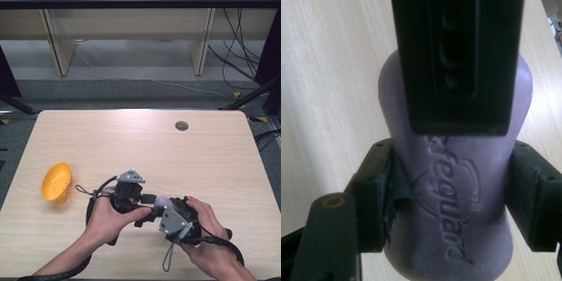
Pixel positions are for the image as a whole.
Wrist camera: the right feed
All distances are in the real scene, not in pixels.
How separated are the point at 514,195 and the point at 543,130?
0.327 metres

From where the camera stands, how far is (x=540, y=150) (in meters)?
0.348

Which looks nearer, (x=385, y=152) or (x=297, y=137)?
(x=385, y=152)

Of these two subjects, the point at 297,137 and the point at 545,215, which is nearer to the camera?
the point at 545,215

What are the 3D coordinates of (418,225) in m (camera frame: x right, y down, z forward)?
(-0.001, 0.026, 0.077)

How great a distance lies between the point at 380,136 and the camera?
8.01 inches

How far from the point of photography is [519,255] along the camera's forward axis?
27.0cm

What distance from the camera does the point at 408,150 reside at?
0.237 feet

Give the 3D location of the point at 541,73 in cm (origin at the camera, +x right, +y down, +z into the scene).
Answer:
(19.4, -10.9, 40.7)

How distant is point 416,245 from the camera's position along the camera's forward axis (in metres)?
0.079

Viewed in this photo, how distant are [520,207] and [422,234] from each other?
31mm

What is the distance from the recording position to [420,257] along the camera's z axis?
7.9 cm

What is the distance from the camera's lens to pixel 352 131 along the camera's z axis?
191 millimetres

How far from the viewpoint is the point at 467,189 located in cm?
7.1

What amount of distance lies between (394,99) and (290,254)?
4.6 centimetres

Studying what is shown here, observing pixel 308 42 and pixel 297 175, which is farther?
pixel 308 42
